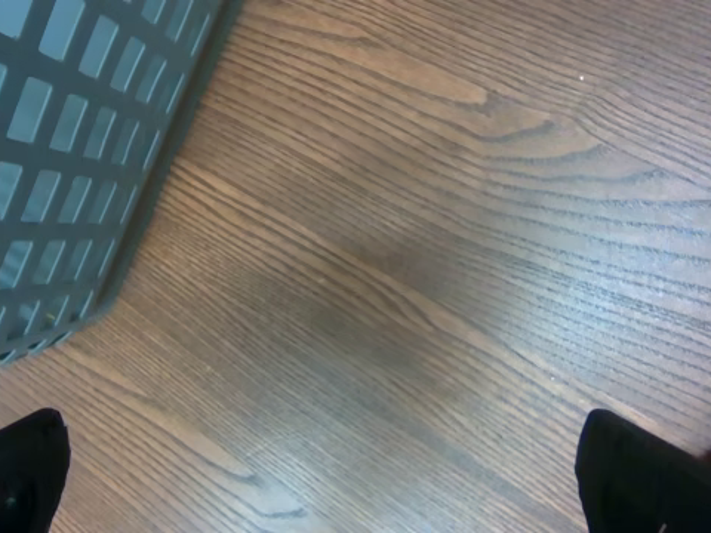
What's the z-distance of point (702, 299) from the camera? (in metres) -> around 0.270 metres
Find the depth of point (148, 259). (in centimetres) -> around 33.3 centimetres
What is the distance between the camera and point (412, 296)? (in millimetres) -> around 299 millimetres
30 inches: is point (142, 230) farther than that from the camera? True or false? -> false
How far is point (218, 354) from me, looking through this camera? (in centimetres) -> around 32.4 centimetres
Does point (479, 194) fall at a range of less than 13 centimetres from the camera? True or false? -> false
